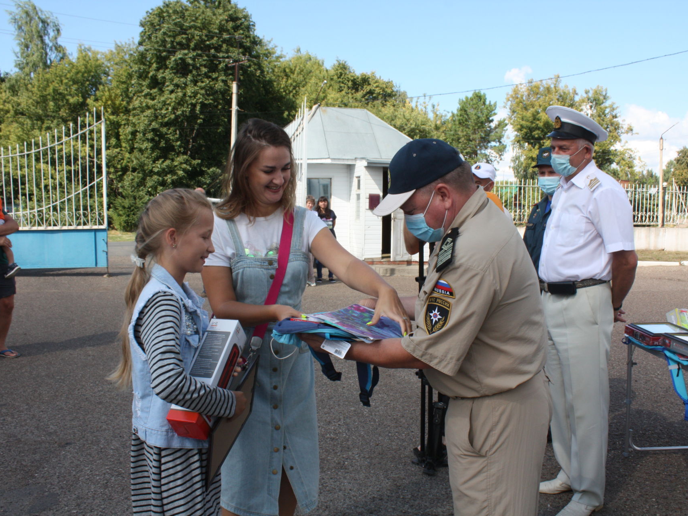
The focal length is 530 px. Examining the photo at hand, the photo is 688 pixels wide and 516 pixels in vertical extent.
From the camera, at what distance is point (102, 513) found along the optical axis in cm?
309

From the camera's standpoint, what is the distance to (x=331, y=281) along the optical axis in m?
12.0

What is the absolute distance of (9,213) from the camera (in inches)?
472

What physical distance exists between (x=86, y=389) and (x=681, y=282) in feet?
39.4

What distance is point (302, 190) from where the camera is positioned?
518 inches

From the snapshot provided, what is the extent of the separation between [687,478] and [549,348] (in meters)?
1.34

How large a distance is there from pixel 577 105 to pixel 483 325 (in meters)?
41.4

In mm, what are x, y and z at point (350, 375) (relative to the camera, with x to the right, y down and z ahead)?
(68, 1222, 5528)

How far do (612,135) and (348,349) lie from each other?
1667 inches

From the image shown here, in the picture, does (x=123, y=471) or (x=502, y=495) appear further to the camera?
(x=123, y=471)

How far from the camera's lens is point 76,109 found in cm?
3639

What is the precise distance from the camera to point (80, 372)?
18.4 feet

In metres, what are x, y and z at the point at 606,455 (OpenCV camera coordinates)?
(1.78, 1.34, 3.57)

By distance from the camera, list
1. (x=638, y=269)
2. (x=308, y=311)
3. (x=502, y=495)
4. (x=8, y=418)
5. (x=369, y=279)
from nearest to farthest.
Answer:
1. (x=502, y=495)
2. (x=369, y=279)
3. (x=8, y=418)
4. (x=308, y=311)
5. (x=638, y=269)

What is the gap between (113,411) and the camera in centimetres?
461

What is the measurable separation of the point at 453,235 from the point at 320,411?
3.28 metres

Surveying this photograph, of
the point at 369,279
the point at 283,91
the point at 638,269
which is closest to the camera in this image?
the point at 369,279

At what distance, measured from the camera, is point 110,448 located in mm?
3915

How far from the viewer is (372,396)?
4928mm

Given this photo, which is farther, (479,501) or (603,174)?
(603,174)

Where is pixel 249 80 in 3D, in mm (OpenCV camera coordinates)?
(-5815, -10922, 32998)

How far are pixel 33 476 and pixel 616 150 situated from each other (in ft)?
139

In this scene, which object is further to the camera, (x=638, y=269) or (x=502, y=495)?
(x=638, y=269)
